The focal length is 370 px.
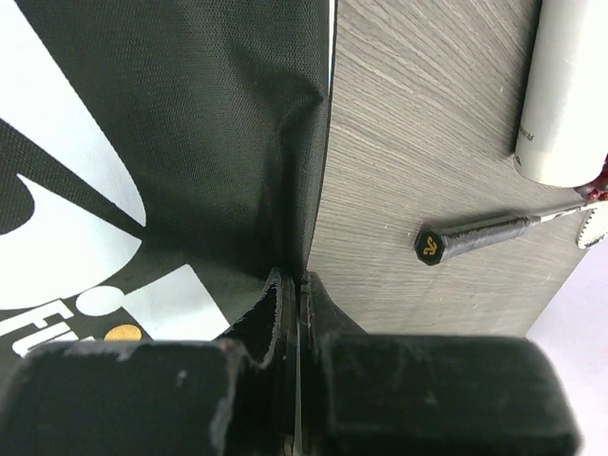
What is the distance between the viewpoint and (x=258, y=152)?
16.8 cm

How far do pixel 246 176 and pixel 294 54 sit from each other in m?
0.056

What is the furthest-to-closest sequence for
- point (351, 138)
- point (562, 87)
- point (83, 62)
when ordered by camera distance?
point (562, 87), point (351, 138), point (83, 62)

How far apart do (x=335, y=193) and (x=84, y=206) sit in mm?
139

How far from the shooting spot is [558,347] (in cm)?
75.2

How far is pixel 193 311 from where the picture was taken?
0.194m

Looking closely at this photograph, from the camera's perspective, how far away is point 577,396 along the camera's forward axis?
2.381 feet

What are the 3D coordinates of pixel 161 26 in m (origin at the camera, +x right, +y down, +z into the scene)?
(-0.051, -0.072, 0.130)

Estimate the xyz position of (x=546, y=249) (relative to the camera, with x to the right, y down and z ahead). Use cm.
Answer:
(35.4, 2.8, 54.2)

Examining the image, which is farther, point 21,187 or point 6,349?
point 6,349

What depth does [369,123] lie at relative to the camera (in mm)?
222

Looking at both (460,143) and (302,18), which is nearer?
(302,18)

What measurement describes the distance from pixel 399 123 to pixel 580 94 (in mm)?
135

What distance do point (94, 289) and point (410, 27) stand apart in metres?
0.209

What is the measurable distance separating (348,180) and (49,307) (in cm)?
17.0

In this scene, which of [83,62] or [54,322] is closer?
[83,62]

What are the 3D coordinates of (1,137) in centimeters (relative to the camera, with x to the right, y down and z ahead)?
(-10.2, -3.1, 12.4)

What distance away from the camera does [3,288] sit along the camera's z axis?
0.144 m

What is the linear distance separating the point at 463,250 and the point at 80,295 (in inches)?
11.27

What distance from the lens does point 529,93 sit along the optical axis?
28.2 centimetres

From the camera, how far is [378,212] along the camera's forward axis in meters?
0.270

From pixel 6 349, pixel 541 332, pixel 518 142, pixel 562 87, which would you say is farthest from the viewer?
pixel 541 332

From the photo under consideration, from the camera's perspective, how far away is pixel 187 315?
0.194 meters
